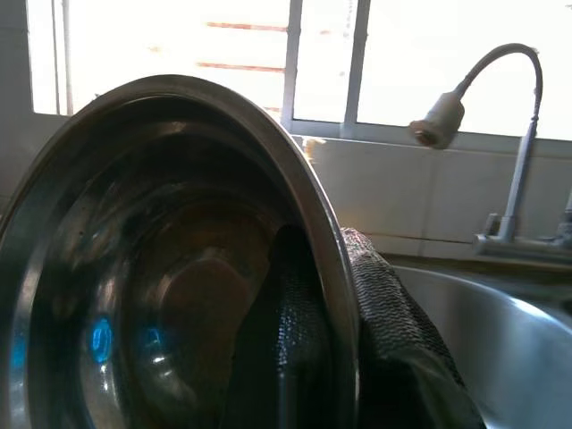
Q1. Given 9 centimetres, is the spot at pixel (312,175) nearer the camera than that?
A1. yep

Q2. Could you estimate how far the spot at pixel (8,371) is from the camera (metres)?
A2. about 0.125 metres

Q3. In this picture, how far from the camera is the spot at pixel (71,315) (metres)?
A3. about 0.141 metres

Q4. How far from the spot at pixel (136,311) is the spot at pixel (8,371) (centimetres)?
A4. about 4.4 centimetres

